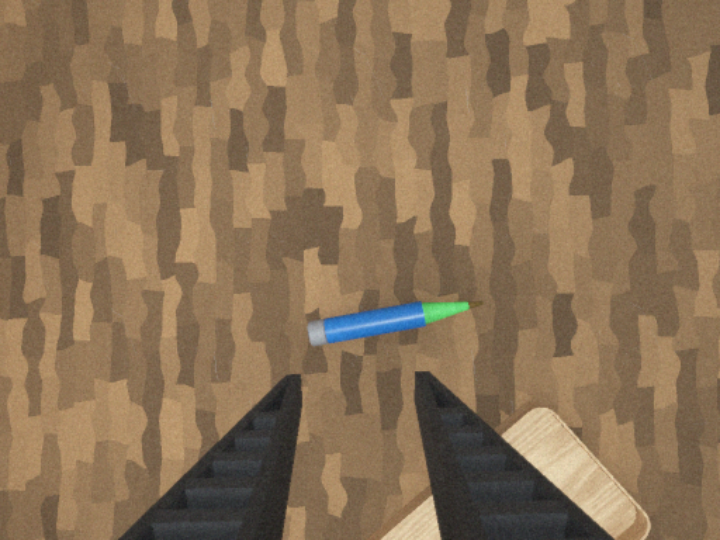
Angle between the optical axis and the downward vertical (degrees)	5
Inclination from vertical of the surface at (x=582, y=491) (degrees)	90
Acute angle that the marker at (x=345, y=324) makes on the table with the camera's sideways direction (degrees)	11
